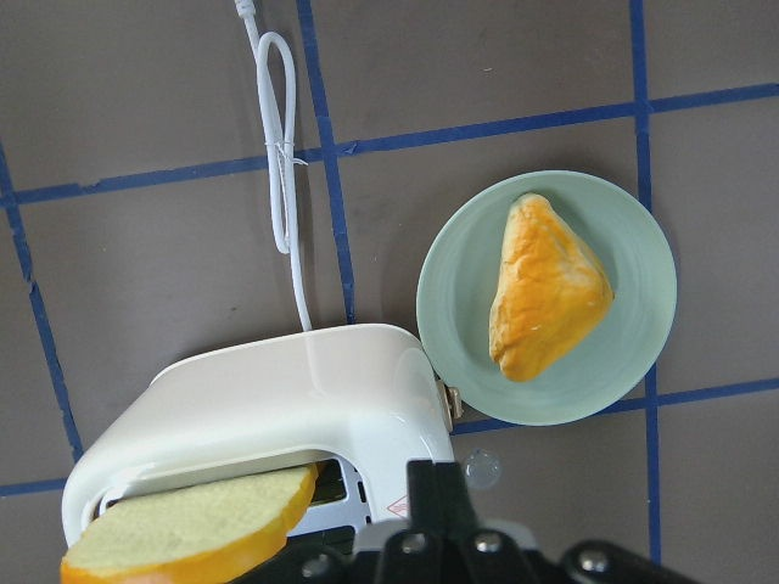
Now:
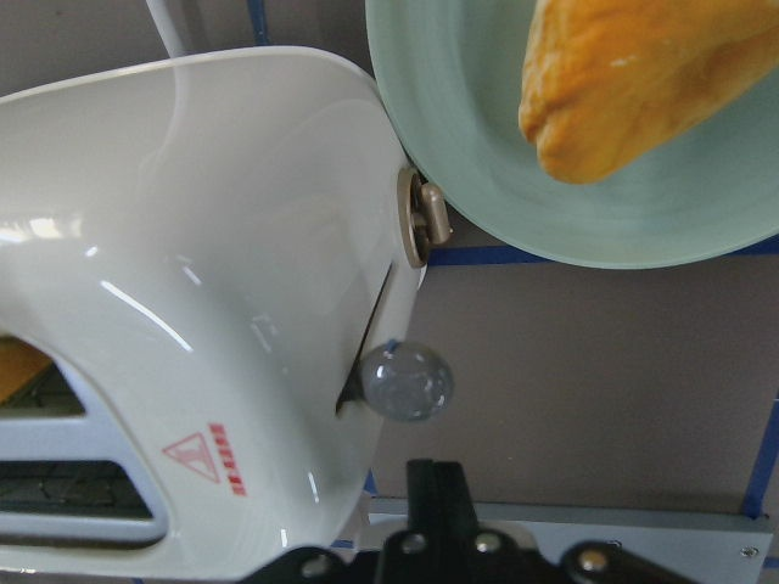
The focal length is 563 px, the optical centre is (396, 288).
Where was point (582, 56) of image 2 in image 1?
[518, 326]
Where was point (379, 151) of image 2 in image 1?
[429, 372]
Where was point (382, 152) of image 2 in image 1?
[430, 373]
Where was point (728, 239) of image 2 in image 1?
[597, 404]
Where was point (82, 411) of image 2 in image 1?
[343, 497]
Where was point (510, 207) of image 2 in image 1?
[487, 397]
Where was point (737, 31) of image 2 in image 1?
[578, 314]
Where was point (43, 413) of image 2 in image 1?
[321, 501]
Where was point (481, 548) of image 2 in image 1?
on the gripper
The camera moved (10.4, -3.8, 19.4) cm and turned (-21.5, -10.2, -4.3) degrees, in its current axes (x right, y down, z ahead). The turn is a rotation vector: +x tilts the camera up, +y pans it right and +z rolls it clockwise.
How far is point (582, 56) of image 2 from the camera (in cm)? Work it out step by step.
Match in image 1: (518, 326)
Lens distortion: small
Corrected for the turn = (518, 326) rotated by (21.5, 10.2, 4.3) degrees = (643, 119)
Parallax in y = 119 − 56 = 63 px
Pixels from centre = 119 − 288 = -169 px
Depth = (focal length × move down − pixels from centre × move ahead) ÷ parallax = (563 × (-3.8) − (-169) × 19.4) ÷ 63 = (-2139.4 − (-3278.6)) ÷ 63 = 1139.2 ÷ 63 = 18.1 cm
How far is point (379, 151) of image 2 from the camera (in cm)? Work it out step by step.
Match in image 1: (429, 372)
Lens distortion: small
Corrected for the turn = (429, 372) rotated by (21.5, 10.2, 4.3) degrees = (536, 163)
Parallax in x = 536 − 379 = 157 px
Pixels from centre = 536 − 396 = 140 px
Depth = (focal length × move right − pixels from centre × move ahead) ÷ parallax = (563 × 10.4 − 140 × 19.4) ÷ 157 = (5855.2 − 2716) ÷ 157 = 3139.2 ÷ 157 = 20.0 cm
